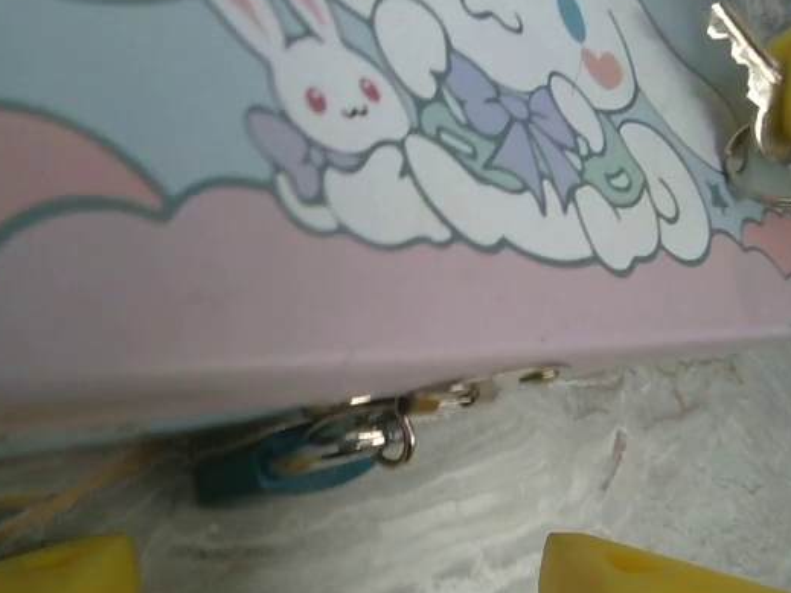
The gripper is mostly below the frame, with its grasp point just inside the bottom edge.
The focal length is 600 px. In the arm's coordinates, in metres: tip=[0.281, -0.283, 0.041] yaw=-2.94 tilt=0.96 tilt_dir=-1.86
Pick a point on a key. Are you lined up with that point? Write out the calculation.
Key: pixel (744, 49)
Spot straight below the gripper: (261, 567)
Offset right in the picture ≈ 0.035 m
Offset up in the picture ≈ 0.073 m
Picture right, in the arm's axes = (cos(yaw), sin(yaw)) = (cos(-2.94), sin(-2.94)) = (-0.980, -0.200)
Picture up, in the arm's axes = (-sin(yaw), cos(yaw)) = (0.200, -0.980)
Move = offset right × picture right + offset up × picture up = 0.035 × (-0.980, -0.200) + 0.073 × (0.200, -0.980) = (-0.020, -0.079) m
Goal = tip + move = (0.281, -0.283) + (-0.020, -0.079) = (0.261, -0.362) m
Length of the move = √((-0.020)² + (-0.079)²) = 0.081 m
Lined up (within 0.02 m)? 0.081 ≥ 0.02, so no
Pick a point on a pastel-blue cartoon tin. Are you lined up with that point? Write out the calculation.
Pastel-blue cartoon tin: pixel (291, 205)
Spot straight below the gripper: (261, 567)
Offset right in the picture ≈ -0.037 m (measured in the arm's xy plane; from this camera angle, the point appears right of the landing spot)
Offset up in the picture ≈ 0.025 m
Picture right, in the arm's axes = (cos(yaw), sin(yaw)) = (cos(-2.94), sin(-2.94)) = (-0.980, -0.200)
Picture up, in the arm's axes = (-sin(yaw), cos(yaw)) = (0.200, -0.980)
Move = offset right × picture right + offset up × picture up = -0.037 × (-0.980, -0.200) + 0.025 × (0.200, -0.980) = (0.041, -0.017) m
Goal = tip + move = (0.281, -0.283) + (0.041, -0.017) = (0.322, -0.300) m
Length of the move = √(0.041² + (-0.017)²) = 0.044 m
Lined up (within 0.02 m)? 0.044 ≥ 0.02, so no
